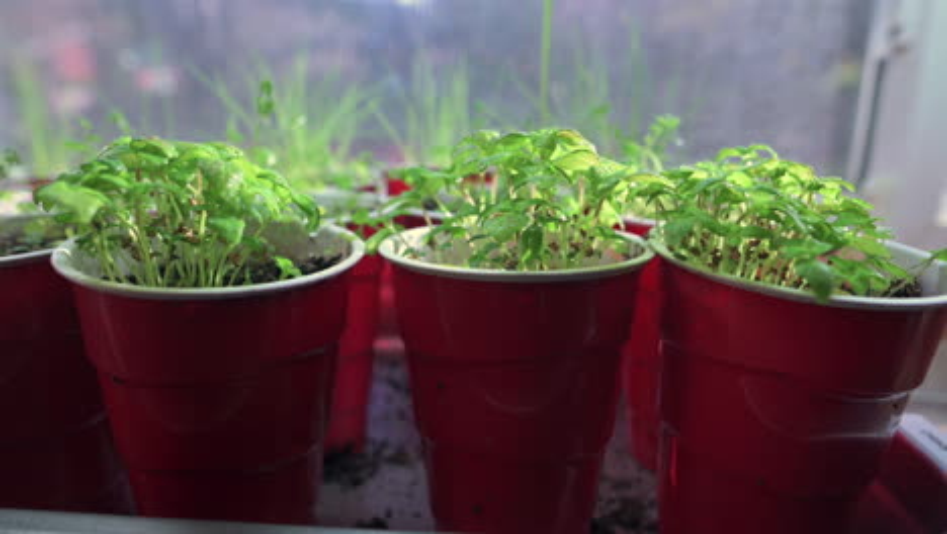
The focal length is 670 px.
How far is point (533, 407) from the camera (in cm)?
22.6
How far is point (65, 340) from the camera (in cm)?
24.7
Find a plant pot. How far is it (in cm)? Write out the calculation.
Position in the image: (219, 385)
Endpoints: (73, 247), (312, 518)
Span in the image = √((312 − 73)² + (518 − 247)²) = 361 px
Actual span ≈ 11.5 cm
Distance from the camera = focal length × actual span ÷ span in the image = 670 × 11.5 ÷ 361 = 21.3 cm
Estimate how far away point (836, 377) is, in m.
0.193
